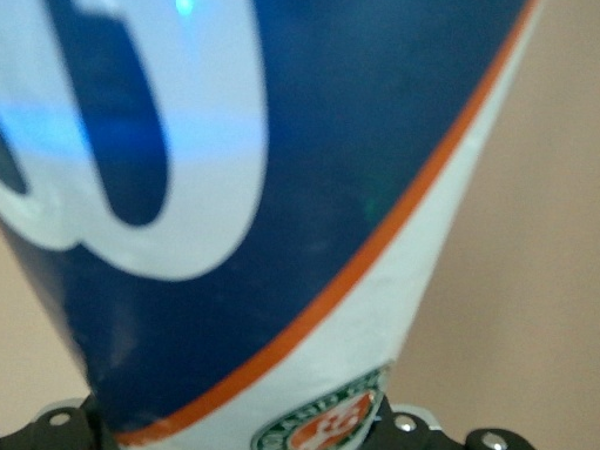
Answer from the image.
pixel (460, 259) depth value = 13.2 inches
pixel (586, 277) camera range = 13.7 inches
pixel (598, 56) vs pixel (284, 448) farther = pixel (598, 56)
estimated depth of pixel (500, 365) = 12.9 inches
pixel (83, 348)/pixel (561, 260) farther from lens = pixel (561, 260)
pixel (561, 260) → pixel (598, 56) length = 7.2 inches
